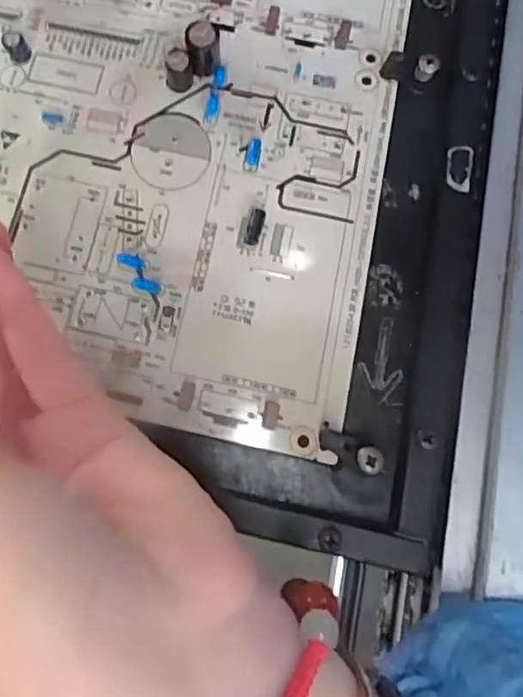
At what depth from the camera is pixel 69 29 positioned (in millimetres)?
216

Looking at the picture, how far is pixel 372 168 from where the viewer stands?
220mm

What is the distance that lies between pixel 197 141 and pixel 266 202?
35 millimetres

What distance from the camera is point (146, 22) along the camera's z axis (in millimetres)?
217

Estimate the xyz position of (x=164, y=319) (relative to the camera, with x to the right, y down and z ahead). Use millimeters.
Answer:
(-34, -13, 213)

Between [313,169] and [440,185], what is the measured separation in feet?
0.154

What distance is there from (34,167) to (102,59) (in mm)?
50

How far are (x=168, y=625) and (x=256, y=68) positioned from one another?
0.597ft

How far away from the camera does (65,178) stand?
0.213m

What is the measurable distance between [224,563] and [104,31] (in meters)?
0.189

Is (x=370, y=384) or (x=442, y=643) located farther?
(x=370, y=384)

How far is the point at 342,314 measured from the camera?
0.217 metres

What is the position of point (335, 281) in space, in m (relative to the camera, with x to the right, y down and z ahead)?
(0.025, -0.026, 0.218)

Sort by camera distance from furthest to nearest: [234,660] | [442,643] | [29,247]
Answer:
[29,247], [442,643], [234,660]

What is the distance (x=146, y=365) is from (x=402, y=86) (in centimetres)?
14.0

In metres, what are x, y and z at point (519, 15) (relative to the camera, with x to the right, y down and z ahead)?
(0.103, -0.133, 0.227)

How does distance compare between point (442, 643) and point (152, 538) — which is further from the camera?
point (442, 643)

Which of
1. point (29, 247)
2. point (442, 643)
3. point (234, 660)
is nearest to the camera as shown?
point (234, 660)

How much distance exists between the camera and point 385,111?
222 mm

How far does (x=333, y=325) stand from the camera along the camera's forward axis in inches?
8.54

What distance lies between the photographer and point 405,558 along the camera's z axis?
0.674 feet

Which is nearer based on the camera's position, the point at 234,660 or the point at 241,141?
the point at 234,660

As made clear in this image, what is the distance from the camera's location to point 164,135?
216 millimetres
